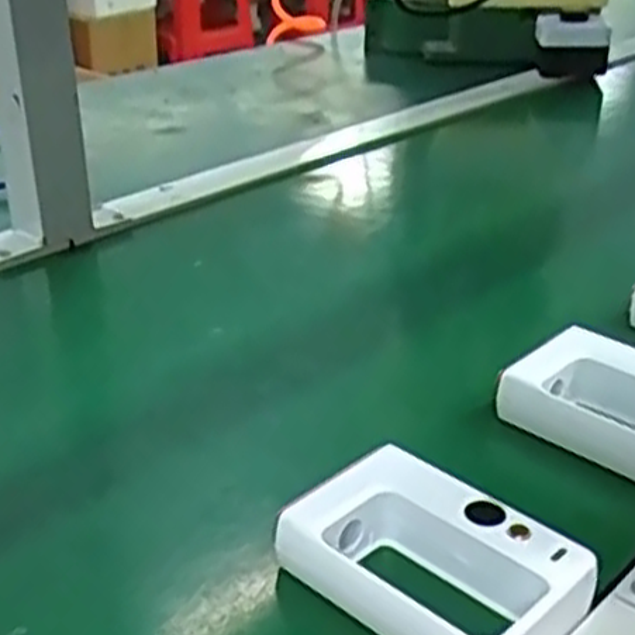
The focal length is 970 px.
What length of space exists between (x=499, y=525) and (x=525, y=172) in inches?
26.17

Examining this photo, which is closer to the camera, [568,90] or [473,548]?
[473,548]

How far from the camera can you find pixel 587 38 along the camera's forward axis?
83.1 cm

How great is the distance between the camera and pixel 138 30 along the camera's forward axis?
2172 millimetres

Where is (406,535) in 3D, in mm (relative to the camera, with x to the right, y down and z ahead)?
(33, 81, 362)

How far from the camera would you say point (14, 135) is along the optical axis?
0.548m

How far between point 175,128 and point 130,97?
93 millimetres

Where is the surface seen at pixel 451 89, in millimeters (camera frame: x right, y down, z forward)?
(130, -222, 944)

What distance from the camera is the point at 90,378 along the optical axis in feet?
2.033

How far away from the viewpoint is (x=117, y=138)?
74.7 cm

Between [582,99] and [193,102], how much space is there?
0.347m

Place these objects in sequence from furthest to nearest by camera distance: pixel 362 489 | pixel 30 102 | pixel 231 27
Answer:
pixel 231 27
pixel 30 102
pixel 362 489

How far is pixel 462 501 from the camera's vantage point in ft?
1.158

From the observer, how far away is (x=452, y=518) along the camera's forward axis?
347 mm

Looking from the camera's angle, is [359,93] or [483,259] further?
[483,259]

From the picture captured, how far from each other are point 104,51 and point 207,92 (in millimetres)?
1460

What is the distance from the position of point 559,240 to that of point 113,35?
57.41 inches

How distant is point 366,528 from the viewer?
1.196 feet

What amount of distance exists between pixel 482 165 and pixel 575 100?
121 mm

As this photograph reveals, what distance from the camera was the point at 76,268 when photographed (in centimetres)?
59.5

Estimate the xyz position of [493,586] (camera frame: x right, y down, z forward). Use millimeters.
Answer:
(61, 93, 340)

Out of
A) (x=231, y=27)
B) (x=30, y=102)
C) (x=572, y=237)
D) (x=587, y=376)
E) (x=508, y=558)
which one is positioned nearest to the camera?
(x=508, y=558)
